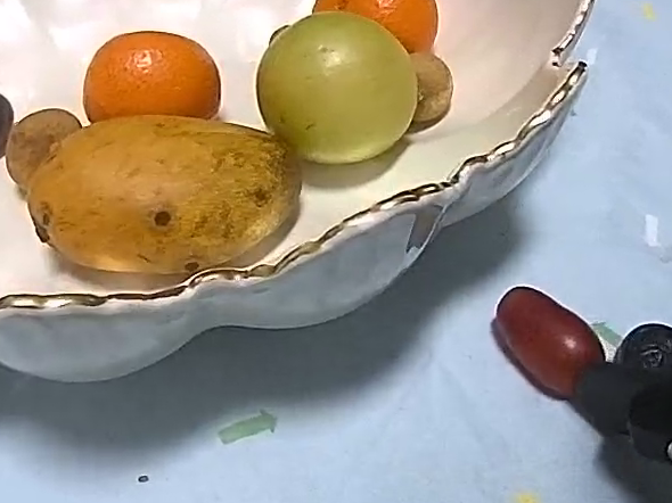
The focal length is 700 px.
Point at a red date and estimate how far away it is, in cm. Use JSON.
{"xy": [538, 332], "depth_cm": 16.9}
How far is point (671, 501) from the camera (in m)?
0.14
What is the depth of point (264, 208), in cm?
18.1
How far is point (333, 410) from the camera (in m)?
0.17
